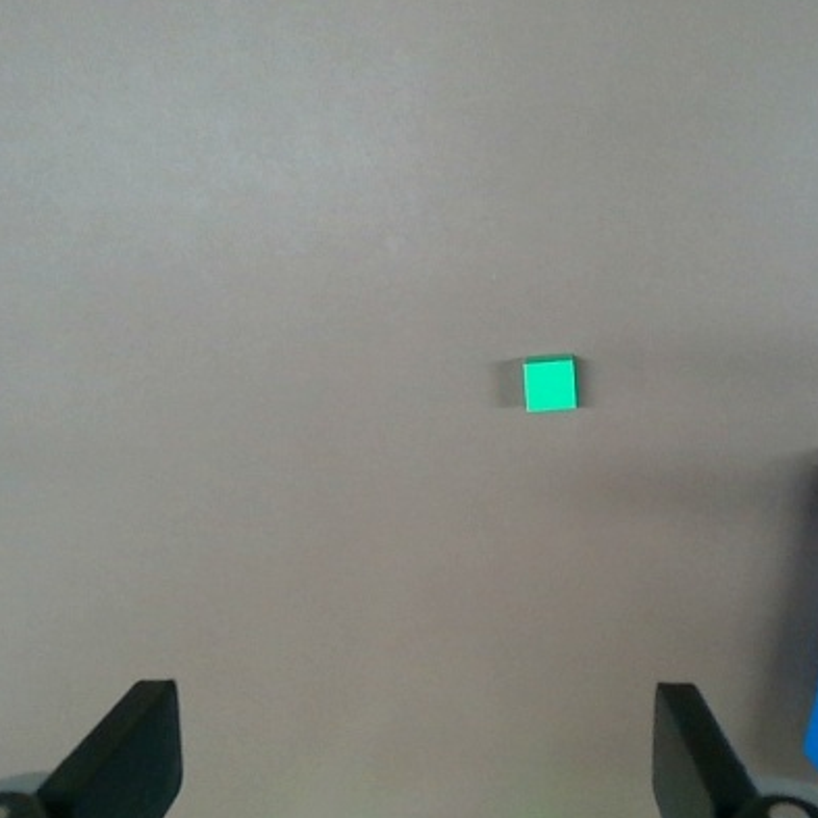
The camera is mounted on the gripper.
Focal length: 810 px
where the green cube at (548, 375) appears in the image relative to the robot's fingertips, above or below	Above
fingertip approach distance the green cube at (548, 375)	0.422 m
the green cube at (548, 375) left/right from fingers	Right by 0.067 m
